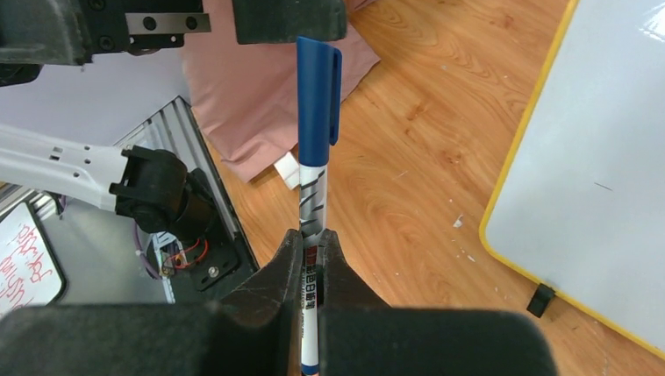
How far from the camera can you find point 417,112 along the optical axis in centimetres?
50.0

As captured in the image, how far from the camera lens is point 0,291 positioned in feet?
2.10

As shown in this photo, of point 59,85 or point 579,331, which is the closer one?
point 579,331

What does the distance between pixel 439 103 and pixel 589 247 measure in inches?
10.37

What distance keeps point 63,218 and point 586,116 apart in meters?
0.80

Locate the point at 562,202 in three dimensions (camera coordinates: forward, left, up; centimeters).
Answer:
(29.2, -17.9, -1.1)

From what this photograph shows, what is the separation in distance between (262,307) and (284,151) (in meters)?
0.46

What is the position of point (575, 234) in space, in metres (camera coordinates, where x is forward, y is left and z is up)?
(0.293, -0.190, -0.036)

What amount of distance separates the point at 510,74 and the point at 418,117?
0.408ft

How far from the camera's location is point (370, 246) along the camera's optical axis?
43.5 centimetres

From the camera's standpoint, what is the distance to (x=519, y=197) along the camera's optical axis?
12.44 inches

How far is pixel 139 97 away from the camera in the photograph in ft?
2.29

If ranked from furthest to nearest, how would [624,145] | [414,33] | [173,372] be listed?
[414,33]
[624,145]
[173,372]

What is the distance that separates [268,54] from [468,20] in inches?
11.48

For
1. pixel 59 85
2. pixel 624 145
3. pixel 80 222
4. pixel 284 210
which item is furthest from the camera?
pixel 80 222

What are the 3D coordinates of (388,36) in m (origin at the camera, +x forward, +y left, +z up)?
(0.589, -0.087, 0.237)

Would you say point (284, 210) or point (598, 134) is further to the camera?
point (284, 210)

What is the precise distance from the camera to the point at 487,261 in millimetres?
381

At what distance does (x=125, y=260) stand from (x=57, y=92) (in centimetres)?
31.1

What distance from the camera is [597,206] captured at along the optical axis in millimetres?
275

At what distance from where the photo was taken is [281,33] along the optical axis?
155 millimetres

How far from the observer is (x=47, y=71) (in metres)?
0.60

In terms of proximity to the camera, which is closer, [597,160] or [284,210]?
[597,160]
